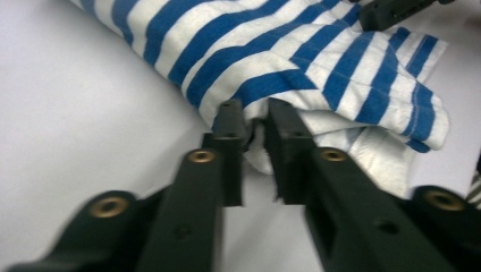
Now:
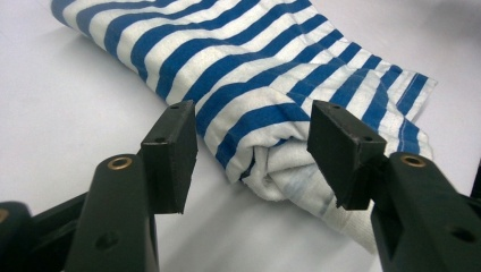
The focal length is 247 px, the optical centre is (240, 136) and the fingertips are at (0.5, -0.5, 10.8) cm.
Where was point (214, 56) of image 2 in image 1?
[208, 15]
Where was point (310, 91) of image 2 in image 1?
[314, 55]
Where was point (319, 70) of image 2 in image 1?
[323, 31]
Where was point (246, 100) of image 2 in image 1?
[245, 66]
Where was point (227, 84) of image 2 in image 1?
[223, 48]
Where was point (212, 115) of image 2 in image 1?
[208, 83]
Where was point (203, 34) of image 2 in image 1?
out of view
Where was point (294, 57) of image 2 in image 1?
[295, 17]
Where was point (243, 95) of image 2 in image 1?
[241, 61]
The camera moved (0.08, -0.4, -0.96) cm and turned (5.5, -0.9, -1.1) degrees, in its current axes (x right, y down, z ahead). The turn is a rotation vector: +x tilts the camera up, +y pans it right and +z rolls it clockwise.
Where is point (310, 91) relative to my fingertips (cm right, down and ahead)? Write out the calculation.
Same point in image 1: (314, 55)
Lens distortion: small
Without the rotation = (314, 55) rotated by (-5.5, 0.9, 1.1) degrees = (318, 82)
Parallax in y = 82 − 91 = -9 px, too small to triangulate
Estimated depth ≈ 13.1 cm
Right of the camera = (x − centre x) × depth ÷ focal length = (310 − 240) × 13.1 ÷ 247 = 3.7 cm
Down from the camera = (y − centre y) × depth ÷ focal length = (91 − 136) × 13.1 ÷ 247 = -2.4 cm
From the fingertips = (right, down, depth) − fingertips = (3.7, -2.4, 13.1) − (0.5, -0.5, 10.8) = (3.2, -1.9, 2.3) cm
Between the fingers? no
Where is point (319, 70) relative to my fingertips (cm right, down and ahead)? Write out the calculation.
Same point in image 1: (323, 31)
Lens distortion: small
Without the rotation = (323, 31) rotated by (-5.5, 0.9, 1.1) degrees = (326, 59)
Parallax in y = 59 − 70 = -11 px
Pixels from centre = 59 − 136 = -77 px
Depth = (focal length × move down − pixels from centre × move ahead) ÷ parallax = (247 × (-0.4) − (-77) × (-0.96)) ÷ (-11) = (-98.8 − 73.92) ÷ (-11) = -172.72 ÷ (-11) = 15.7 cm
Right of the camera = (x − centre x) × depth ÷ focal length = (319 − 240) × 15.7 ÷ 247 = 5.0 cm
Down from the camera = (y − centre y) × depth ÷ focal length = (70 − 136) × 15.7 ÷ 247 = -4.2 cm
From the fingertips = (right, down, depth) − fingertips = (5.0, -4.2, 15.7) − (0.5, -0.5, 10.8) = (4.5, -3.7, 4.9) cm
Between the fingers? no
